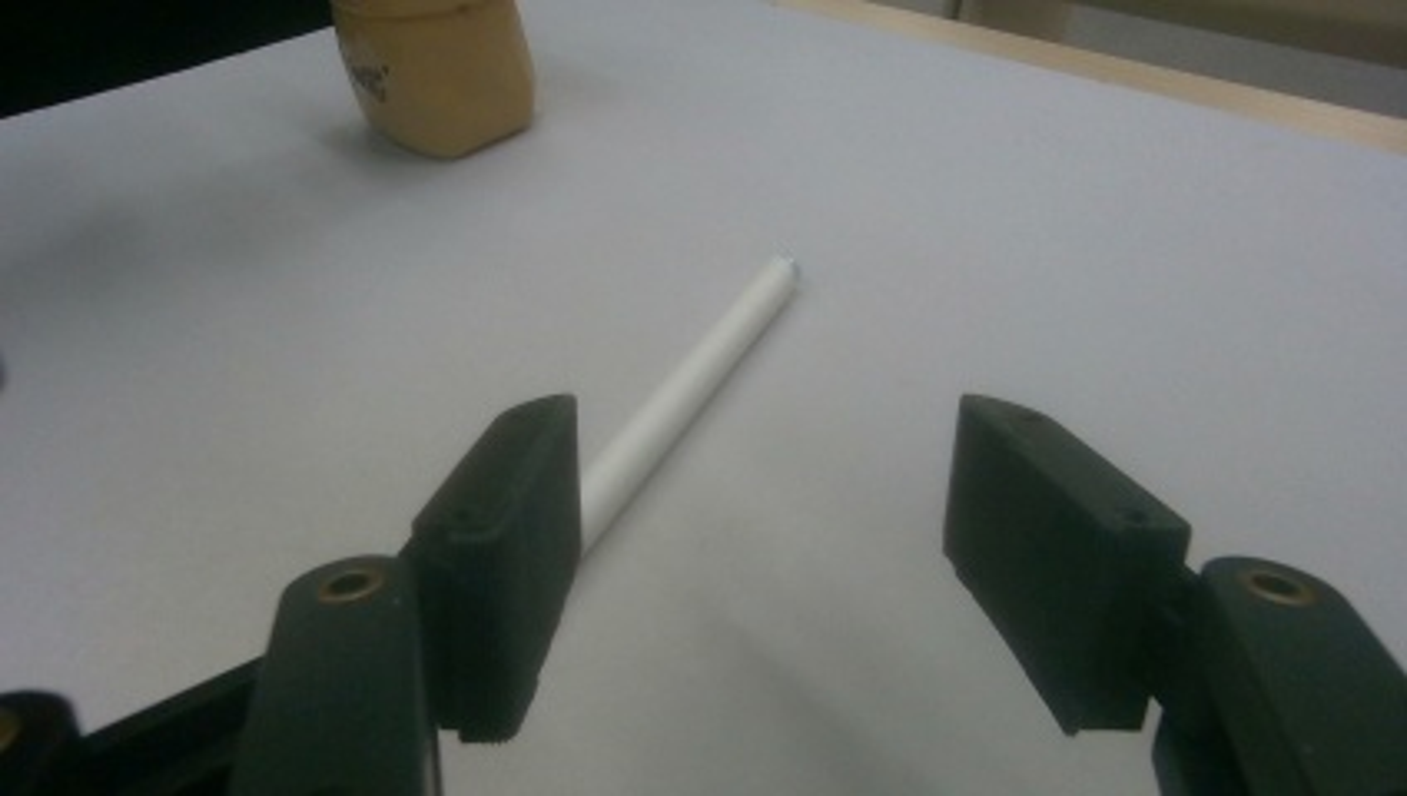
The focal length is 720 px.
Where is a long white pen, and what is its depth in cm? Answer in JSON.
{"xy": [618, 472], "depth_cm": 17.5}
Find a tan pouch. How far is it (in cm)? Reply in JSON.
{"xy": [436, 58], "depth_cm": 27.7}
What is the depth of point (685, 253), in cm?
24.8
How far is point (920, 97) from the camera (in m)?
0.324
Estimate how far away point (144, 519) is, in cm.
17.9
